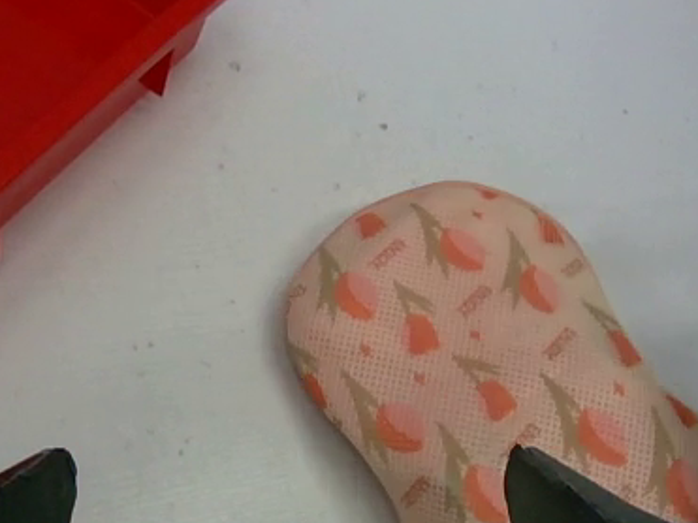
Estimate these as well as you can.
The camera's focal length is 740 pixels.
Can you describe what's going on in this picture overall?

A rounded, pale pink item with a print of orange-pink fruit or flowers and green leaves lies on a white, speckled surface. Part of a red plastic container shows in the upper left corner, and two dark gripper tips poke in along the bottom edge.

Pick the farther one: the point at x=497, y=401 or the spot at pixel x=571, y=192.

The spot at pixel x=571, y=192

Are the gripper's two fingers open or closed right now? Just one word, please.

Open

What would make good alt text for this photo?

A rounded pink patterned item on a speckled white surface near a red plastic container, seen from above a gripper.

